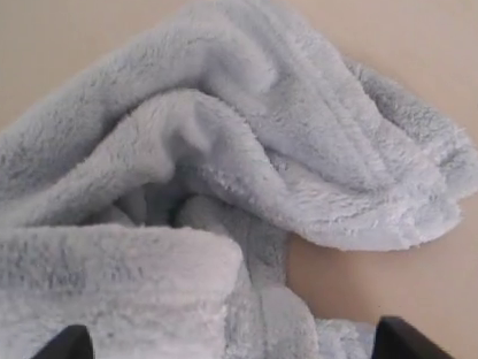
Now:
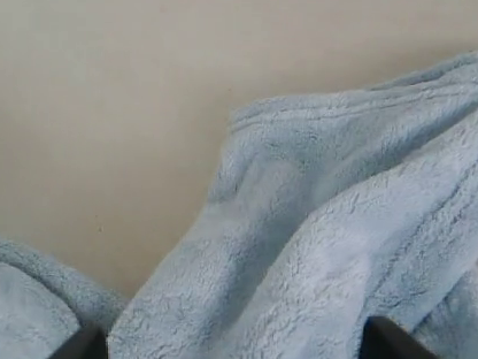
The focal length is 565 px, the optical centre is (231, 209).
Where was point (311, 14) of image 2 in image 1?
out of view
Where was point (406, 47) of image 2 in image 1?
out of view
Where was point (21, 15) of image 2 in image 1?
out of view
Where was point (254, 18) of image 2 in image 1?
out of view
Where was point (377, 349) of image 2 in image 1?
on the gripper
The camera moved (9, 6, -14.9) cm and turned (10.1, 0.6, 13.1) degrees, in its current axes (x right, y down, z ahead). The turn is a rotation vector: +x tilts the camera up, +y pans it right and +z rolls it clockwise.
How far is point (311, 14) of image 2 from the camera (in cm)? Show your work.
Match in image 1: out of view, so can't triangulate
Estimated depth ≈ 36.8 cm
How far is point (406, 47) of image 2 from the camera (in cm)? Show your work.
Match in image 1: out of view, so can't triangulate
Estimated depth ≈ 31.4 cm
